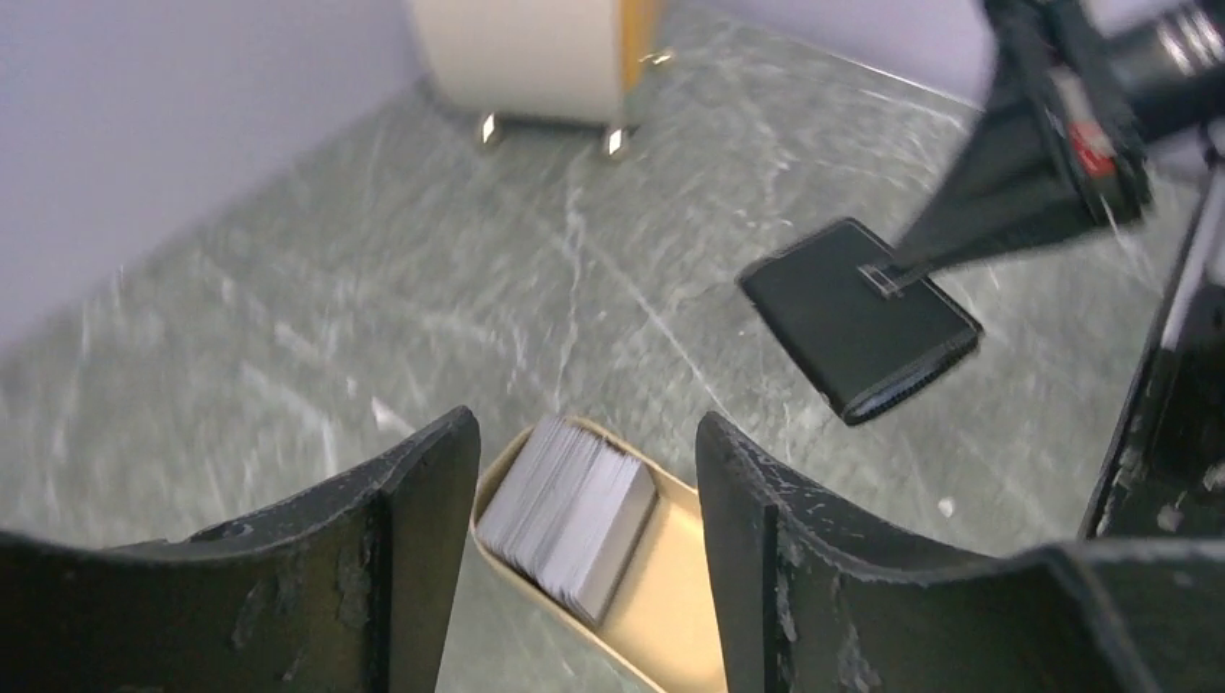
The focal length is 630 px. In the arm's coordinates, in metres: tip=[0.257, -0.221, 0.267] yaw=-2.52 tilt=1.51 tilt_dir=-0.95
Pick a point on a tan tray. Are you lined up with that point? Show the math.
Tan tray: pixel (656, 634)
Spot straight below the gripper: (615, 640)
Offset right in the picture ≈ 0.024 m
Offset up in the picture ≈ 0.004 m
Picture right, in the arm's axes = (cos(yaw), sin(yaw)) = (cos(-2.52), sin(-2.52)) = (-0.813, -0.582)
Picture up, in the arm's axes = (-sin(yaw), cos(yaw)) = (0.582, -0.813)
Move = offset right × picture right + offset up × picture up = 0.024 × (-0.813, -0.582) + 0.004 × (0.582, -0.813) = (-0.017, -0.017) m
Target = tip + move = (0.257, -0.221) + (-0.017, -0.017) = (0.240, -0.238) m
Length of the move = √((-0.017)² + (-0.017)²) = 0.024 m
Lined up (within 0.02 m)? 0.024 ≥ 0.02, so no
